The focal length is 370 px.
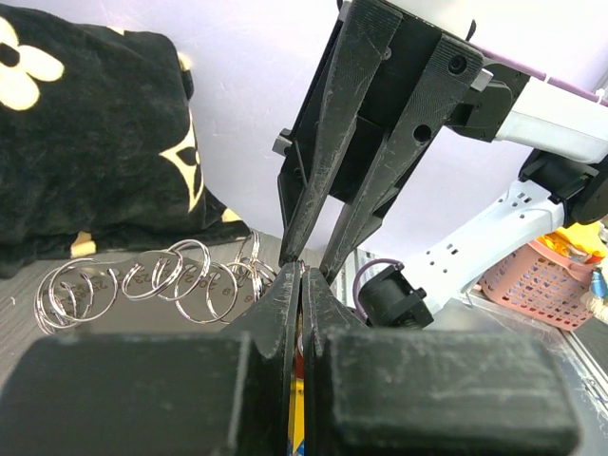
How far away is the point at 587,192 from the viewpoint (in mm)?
407

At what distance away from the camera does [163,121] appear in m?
0.52

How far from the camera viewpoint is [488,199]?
2.465 feet

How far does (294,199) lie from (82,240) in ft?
1.42

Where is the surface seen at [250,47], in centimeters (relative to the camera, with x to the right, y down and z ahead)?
(-9.3, -31.2, 63.6)

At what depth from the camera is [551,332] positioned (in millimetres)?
815

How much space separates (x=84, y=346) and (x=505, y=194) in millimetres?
514

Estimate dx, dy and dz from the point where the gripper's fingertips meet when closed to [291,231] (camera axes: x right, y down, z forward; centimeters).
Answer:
(-0.3, -1.6, 1.2)

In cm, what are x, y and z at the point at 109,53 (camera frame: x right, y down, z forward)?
(-25.6, -23.2, 48.5)

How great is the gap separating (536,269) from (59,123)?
845 millimetres

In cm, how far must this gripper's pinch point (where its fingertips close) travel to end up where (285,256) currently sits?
1.3

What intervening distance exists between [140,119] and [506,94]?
432 mm

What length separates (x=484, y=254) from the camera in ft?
1.45

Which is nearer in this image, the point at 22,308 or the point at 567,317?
the point at 22,308

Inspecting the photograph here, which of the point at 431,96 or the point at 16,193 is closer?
the point at 431,96

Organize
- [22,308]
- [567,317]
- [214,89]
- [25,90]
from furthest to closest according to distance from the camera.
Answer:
[567,317]
[214,89]
[22,308]
[25,90]

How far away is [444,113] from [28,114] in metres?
0.42

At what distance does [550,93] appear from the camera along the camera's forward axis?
31.5 cm

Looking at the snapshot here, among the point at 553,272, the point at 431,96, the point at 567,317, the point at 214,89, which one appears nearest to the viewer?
the point at 431,96

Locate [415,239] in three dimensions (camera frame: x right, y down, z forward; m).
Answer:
(0.241, 0.022, 0.807)

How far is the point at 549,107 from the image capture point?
323 mm

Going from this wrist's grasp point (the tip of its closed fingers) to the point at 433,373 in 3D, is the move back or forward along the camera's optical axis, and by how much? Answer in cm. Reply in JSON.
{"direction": "back", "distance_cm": 11.7}

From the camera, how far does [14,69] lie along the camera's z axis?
38.3 centimetres

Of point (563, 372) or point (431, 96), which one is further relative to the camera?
point (563, 372)

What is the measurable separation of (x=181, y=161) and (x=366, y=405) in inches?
22.14

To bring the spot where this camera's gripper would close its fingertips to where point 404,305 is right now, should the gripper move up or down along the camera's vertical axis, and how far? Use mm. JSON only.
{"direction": "down", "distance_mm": 73}

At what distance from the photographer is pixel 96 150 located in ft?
1.46
